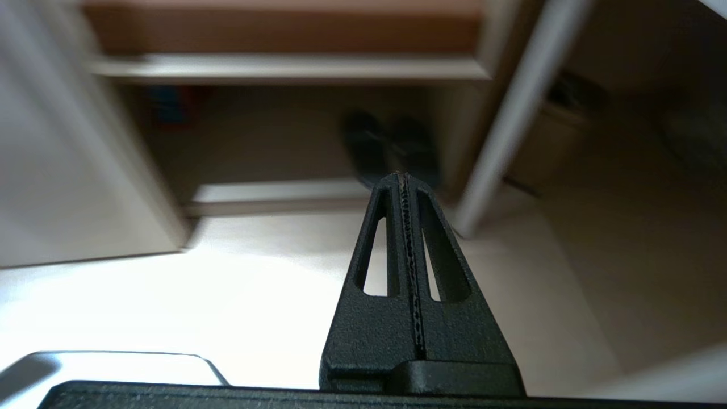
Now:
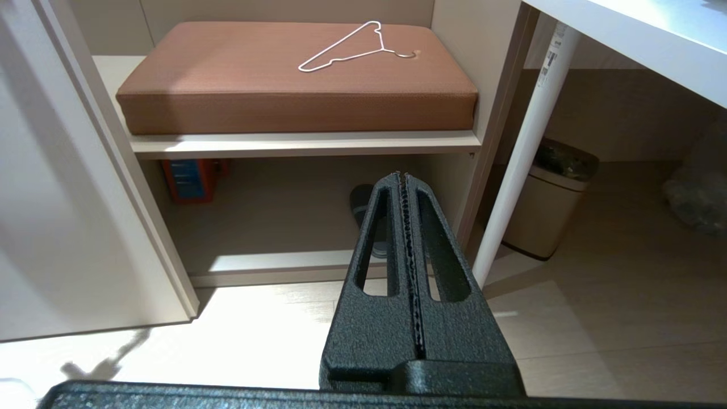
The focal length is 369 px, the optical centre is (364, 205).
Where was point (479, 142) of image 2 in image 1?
[486, 75]
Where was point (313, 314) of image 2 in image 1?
[304, 245]
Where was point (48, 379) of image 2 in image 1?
[45, 306]
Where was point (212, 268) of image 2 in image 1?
[197, 198]
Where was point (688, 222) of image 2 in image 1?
[685, 159]
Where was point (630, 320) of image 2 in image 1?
[613, 255]
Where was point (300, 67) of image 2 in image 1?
out of view
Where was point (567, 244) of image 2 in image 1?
[561, 179]
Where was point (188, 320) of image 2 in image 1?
[176, 250]
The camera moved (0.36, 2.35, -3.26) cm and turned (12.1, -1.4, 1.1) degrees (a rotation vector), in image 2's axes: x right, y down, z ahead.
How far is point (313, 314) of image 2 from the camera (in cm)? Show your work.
Match in image 1: (304, 245)
Lens distortion: small
Corrected for the turn = (304, 245) rotated by (-12.1, 1.4, -1.1) degrees = (312, 328)
Shift in y = 328 − 314 = 14 px
Pixels from centre = 328 − 205 = 123 px
Depth = (focal length × move down − pixels from centre × move ahead) ÷ shift = (369 × 2.35 − 123 × (-3.26)) ÷ 14 = (867.15 − (-400.98)) ÷ 14 = 1268.13 ÷ 14 = 90.6 cm
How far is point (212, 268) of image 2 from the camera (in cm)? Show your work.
Match in image 1: (197, 198)
Lens distortion: small
Corrected for the turn = (197, 198) rotated by (-12.1, 1.4, -1.1) degrees = (205, 280)
Shift in y = 280 − 268 = 12 px
Pixels from centre = 280 − 205 = 75 px
Depth = (focal length × move down − pixels from centre × move ahead) ÷ shift = (369 × 2.35 − 75 × (-3.26)) ÷ 12 = (867.15 − (-244.5)) ÷ 12 = 1111.65 ÷ 12 = 92.6 cm
